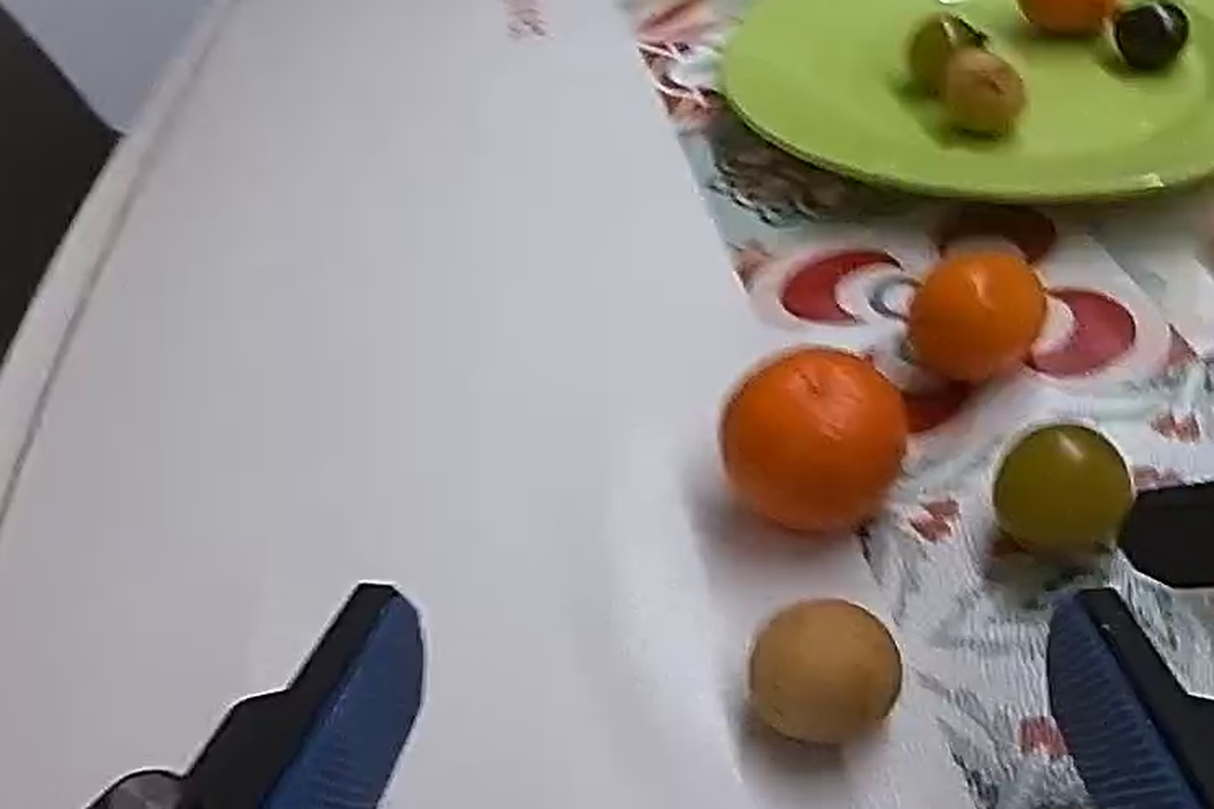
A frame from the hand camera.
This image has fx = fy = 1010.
toward the tan fruit at pixel (x=822, y=669), the camera-relative depth direction for the green plate at pixel (x=843, y=77): closer
Toward the tan fruit at pixel (x=822, y=669), the green plate at pixel (x=843, y=77) must move in the image in this vertical direction: down.
